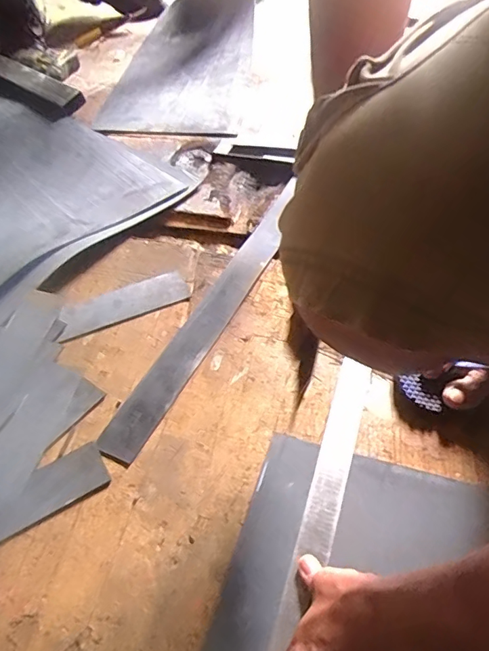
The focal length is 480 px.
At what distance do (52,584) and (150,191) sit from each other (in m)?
0.560

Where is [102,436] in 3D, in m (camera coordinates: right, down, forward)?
(-0.151, 0.118, 0.505)

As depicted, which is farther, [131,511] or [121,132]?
[121,132]

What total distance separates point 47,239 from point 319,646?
585mm

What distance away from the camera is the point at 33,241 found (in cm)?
66.7

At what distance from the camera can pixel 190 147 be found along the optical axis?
856mm

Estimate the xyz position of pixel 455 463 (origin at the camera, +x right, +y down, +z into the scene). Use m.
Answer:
(0.216, 0.141, 0.487)

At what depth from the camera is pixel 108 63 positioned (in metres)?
1.083

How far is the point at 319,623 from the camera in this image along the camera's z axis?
1.107 feet

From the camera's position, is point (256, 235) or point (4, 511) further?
point (256, 235)

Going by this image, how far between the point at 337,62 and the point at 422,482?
40.9cm

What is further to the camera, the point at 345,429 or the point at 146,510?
the point at 345,429

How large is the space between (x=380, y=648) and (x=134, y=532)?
0.239 metres

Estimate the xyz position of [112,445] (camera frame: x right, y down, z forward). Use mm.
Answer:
(-138, 125, 496)

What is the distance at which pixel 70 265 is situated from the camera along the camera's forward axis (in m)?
0.637

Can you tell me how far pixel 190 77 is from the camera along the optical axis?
1.018m

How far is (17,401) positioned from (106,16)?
1.301 metres

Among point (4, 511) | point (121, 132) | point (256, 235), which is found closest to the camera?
point (4, 511)

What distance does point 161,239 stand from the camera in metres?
0.714

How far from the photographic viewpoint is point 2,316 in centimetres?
59.8

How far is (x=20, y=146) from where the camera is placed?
0.878 m

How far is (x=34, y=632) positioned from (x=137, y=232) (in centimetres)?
49.9

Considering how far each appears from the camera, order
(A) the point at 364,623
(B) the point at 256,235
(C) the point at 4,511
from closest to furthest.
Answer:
(A) the point at 364,623 < (C) the point at 4,511 < (B) the point at 256,235
